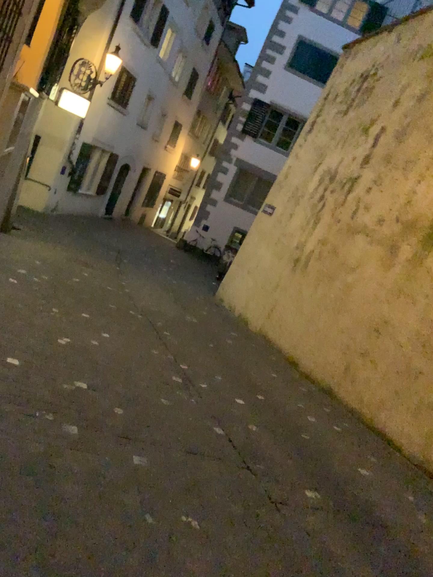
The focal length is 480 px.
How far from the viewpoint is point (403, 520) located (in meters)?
3.49

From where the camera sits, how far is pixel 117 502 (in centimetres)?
231

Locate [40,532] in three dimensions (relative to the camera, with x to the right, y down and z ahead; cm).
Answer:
(-69, 98, 189)

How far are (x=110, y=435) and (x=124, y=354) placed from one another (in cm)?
194

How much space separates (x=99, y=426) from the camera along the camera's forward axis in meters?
3.04

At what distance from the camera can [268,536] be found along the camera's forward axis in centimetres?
262

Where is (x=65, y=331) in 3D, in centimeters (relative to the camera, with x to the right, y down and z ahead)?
(-146, 48, 467)

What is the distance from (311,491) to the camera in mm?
3420

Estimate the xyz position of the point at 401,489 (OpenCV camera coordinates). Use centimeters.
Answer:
(161, 179, 417)

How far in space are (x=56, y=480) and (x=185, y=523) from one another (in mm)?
668

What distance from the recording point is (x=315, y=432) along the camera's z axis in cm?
484

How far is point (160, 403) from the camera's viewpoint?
3961mm

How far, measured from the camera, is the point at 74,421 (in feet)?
9.65

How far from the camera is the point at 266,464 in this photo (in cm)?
361
